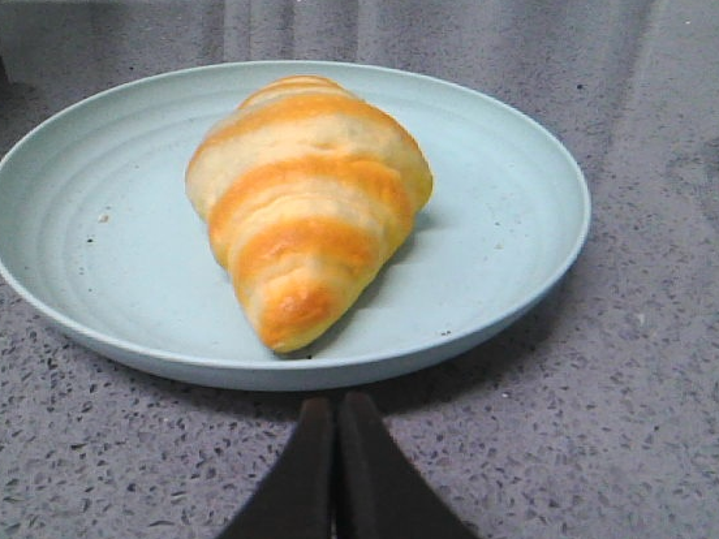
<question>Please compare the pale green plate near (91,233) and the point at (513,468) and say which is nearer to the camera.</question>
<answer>Closer: the point at (513,468)</answer>
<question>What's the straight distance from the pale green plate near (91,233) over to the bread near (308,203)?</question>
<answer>Estimated: 0.093 meters.</answer>
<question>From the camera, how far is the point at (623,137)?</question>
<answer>0.324 meters.</answer>
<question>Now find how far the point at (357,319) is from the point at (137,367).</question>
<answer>I get 0.069 meters.</answer>
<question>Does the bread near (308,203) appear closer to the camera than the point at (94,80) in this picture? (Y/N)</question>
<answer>Y</answer>
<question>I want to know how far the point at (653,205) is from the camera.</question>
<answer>Looks like 0.272 meters.</answer>
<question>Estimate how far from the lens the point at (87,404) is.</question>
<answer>Roughly 0.176 meters from the viewpoint.</answer>
